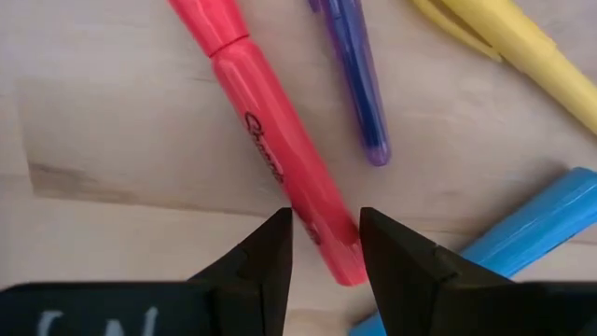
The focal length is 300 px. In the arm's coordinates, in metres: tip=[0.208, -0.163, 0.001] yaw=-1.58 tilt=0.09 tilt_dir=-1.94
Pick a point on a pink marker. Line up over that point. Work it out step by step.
Pink marker: pixel (280, 168)
Spot straight below the gripper: (328, 223)
Offset right in the image ≈ -0.017 m
Offset up in the image ≈ 0.022 m
Image right, in the arm's axes = (cos(yaw), sin(yaw)) = (cos(-1.58), sin(-1.58)) = (-0.009, -1.000)
Image up, in the arm's axes = (-sin(yaw), cos(yaw)) = (1.000, -0.009)
Move = offset right × image right + offset up × image up = -0.017 × (-0.009, -1.000) + 0.022 × (1.000, -0.009) = (0.022, 0.017) m
New position = tip + move = (0.208, -0.163) + (0.022, 0.017) = (0.230, -0.146) m
Distance to move = √(0.022² + 0.017²) = 0.028 m
Lined up to begin with (within 0.02 m)? 0.028 ≥ 0.02, so no
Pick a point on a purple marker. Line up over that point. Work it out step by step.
Purple marker: pixel (354, 75)
Spot straight below the gripper: (328, 223)
Offset right in the image ≈ 0.009 m
Offset up in the image ≈ 0.051 m
Image right, in the arm's axes = (cos(yaw), sin(yaw)) = (cos(-1.58), sin(-1.58)) = (-0.009, -1.000)
Image up, in the arm's axes = (-sin(yaw), cos(yaw)) = (1.000, -0.009)
Move = offset right × image right + offset up × image up = 0.009 × (-0.009, -1.000) + 0.051 × (1.000, -0.009) = (0.051, -0.009) m
New position = tip + move = (0.208, -0.163) + (0.051, -0.009) = (0.259, -0.172) m
Distance to move = √(0.051² + (-0.009)²) = 0.052 m
Lined up to begin with (within 0.02 m)? 0.052 ≥ 0.02, so no
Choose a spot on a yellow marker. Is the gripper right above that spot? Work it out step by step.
Yellow marker: pixel (513, 47)
Spot straight below the gripper: (328, 223)
Offset right in the image ≈ 0.061 m
Offset up in the image ≈ 0.060 m
Image right, in the arm's axes = (cos(yaw), sin(yaw)) = (cos(-1.58), sin(-1.58)) = (-0.009, -1.000)
Image up, in the arm's axes = (-sin(yaw), cos(yaw)) = (1.000, -0.009)
Move = offset right × image right + offset up × image up = 0.061 × (-0.009, -1.000) + 0.060 × (1.000, -0.009) = (0.059, -0.062) m
New position = tip + move = (0.208, -0.163) + (0.059, -0.062) = (0.267, -0.225) m
Distance to move = √(0.059² + (-0.062)²) = 0.086 m
Lined up (within 0.02 m)? 0.086 ≥ 0.02, so no
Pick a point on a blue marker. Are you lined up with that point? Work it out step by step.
Blue marker: pixel (522, 233)
Spot straight below the gripper: (328, 223)
Offset right in the image ≈ 0.073 m
Offset up in the image ≈ -0.006 m
Image right, in the arm's axes = (cos(yaw), sin(yaw)) = (cos(-1.58), sin(-1.58)) = (-0.009, -1.000)
Image up, in the arm's axes = (-sin(yaw), cos(yaw)) = (1.000, -0.009)
Move = offset right × image right + offset up × image up = 0.073 × (-0.009, -1.000) + (-0.006) × (1.000, -0.009) = (-0.007, -0.073) m
New position = tip + move = (0.208, -0.163) + (-0.007, -0.073) = (0.201, -0.236) m
Distance to move = √((-0.007)² + (-0.073)²) = 0.073 m
Lined up (within 0.02 m)? 0.073 ≥ 0.02, so no
